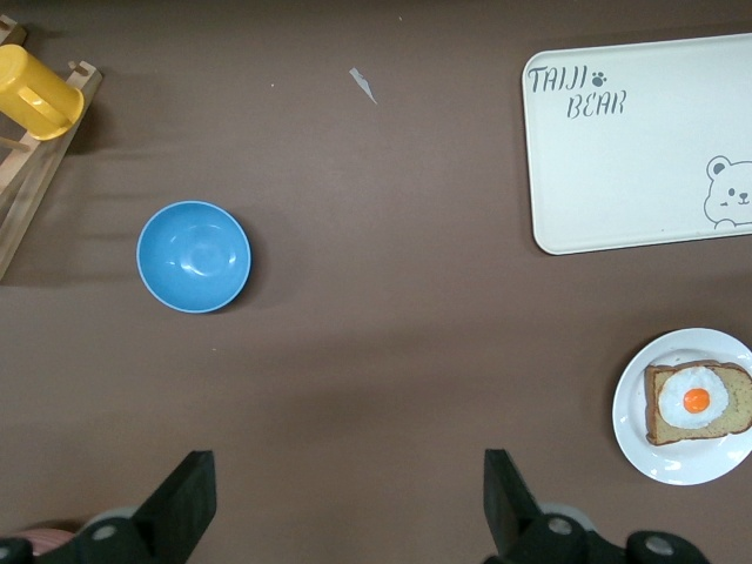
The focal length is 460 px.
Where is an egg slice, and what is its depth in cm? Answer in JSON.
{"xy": [693, 400], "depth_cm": 60.2}
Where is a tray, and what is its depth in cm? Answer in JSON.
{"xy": [638, 128], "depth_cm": 60.5}
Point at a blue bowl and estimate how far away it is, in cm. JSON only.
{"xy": [194, 249], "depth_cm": 57.5}
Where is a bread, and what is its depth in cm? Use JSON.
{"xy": [734, 420], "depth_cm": 61.3}
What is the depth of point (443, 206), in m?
0.603
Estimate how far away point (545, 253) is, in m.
0.615
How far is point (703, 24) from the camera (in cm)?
59.9
